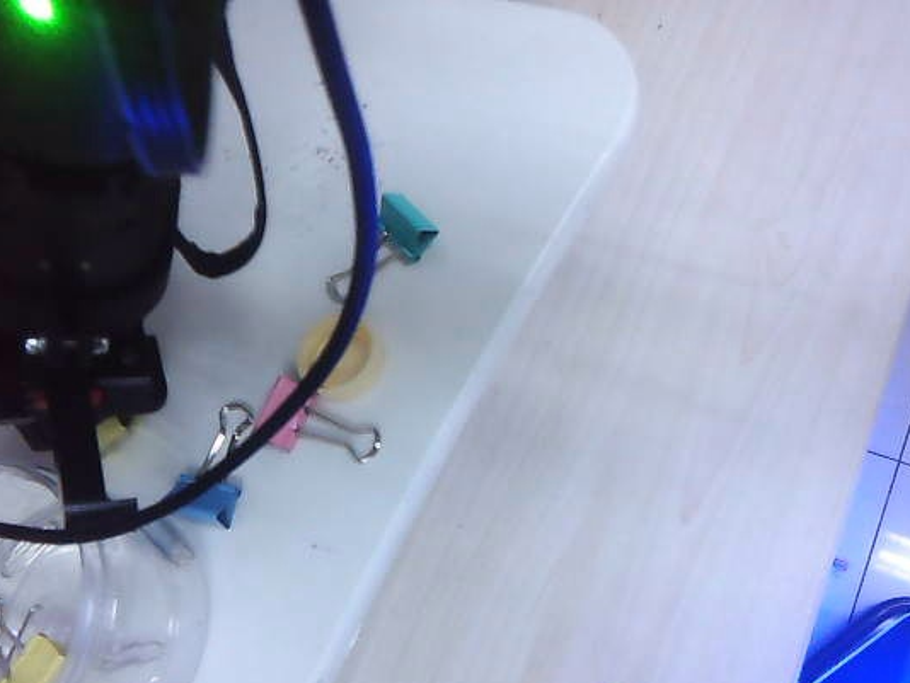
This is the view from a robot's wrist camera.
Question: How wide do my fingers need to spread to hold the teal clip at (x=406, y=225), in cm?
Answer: 1.8

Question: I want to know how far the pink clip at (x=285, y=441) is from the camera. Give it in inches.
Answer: 12.0

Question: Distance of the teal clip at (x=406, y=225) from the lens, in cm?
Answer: 31.7

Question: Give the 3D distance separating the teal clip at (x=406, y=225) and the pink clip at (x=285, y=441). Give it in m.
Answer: 0.101

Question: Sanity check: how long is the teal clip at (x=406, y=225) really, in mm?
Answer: 28

